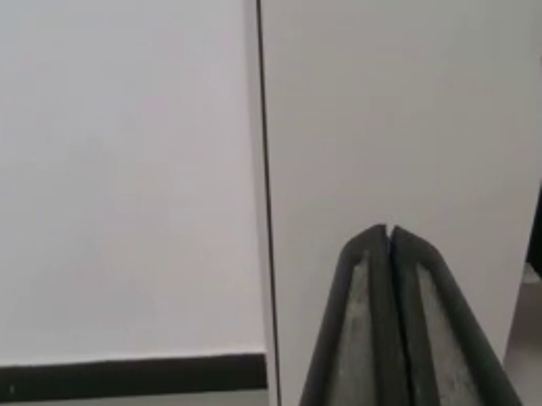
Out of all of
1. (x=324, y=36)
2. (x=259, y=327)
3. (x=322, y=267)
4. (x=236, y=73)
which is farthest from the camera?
(x=259, y=327)

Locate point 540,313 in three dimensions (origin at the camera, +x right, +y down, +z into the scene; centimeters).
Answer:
(38.4, 15.6, 92.7)

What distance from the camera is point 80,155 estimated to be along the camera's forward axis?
0.825 meters

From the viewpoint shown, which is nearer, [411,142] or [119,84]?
[411,142]

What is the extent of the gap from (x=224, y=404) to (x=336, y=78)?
24.45 inches

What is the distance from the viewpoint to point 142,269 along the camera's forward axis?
35.58 inches

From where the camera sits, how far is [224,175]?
2.760 ft

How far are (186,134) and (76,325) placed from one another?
32.5cm

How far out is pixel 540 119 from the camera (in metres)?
0.531

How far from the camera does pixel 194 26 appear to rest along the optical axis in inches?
29.77

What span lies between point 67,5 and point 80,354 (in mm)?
474

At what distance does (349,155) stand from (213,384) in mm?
564

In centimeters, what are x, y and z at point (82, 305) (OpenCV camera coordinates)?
(-24.9, 13.8, 92.9)

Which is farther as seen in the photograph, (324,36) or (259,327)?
(259,327)

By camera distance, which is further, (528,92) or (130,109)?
(130,109)

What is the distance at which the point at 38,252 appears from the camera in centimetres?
88.8

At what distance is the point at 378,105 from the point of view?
0.517 m

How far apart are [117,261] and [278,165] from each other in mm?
428

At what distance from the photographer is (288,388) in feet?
2.131

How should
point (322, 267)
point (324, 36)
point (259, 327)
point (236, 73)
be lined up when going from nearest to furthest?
point (324, 36), point (322, 267), point (236, 73), point (259, 327)

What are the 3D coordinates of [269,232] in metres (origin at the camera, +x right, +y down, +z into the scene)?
(0.001, 0.024, 0.550)

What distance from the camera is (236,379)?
3.243ft

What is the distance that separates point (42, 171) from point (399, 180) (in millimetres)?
466
